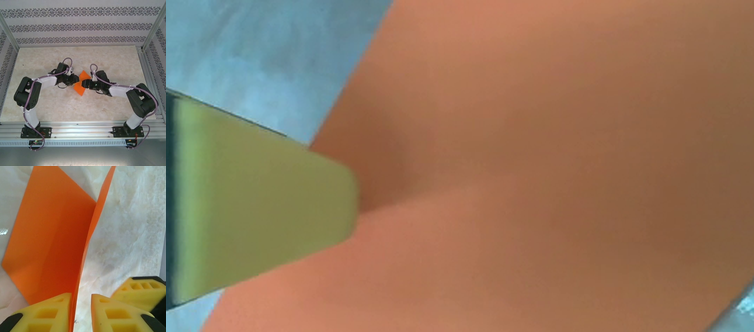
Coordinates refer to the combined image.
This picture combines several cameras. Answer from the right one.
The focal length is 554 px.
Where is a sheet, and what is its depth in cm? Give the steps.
Position in the image: (549, 280)
Edges: (360, 61), (747, 285)
Apparent span = √((747 − 360)² + (285 − 61)²) = 447 px
Actual span ≈ 10.1 cm
Depth = focal length × actual span ÷ apparent span = 554 × 10.1 ÷ 447 = 12.5 cm
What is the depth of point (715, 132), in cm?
12.0
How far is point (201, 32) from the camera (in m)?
0.333
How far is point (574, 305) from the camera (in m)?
0.132
